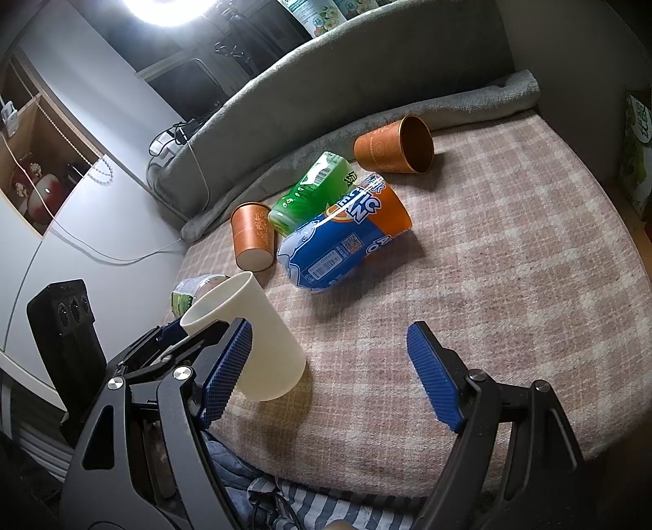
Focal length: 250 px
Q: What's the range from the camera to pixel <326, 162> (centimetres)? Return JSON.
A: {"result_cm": 30.2}
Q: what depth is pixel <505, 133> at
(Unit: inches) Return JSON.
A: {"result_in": 8.9}
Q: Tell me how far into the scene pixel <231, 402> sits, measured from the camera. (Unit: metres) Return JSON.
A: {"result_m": 0.240}
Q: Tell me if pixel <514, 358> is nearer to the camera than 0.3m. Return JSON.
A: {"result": true}
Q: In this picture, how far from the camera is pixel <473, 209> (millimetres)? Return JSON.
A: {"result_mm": 210}
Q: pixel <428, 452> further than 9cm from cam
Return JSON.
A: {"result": true}
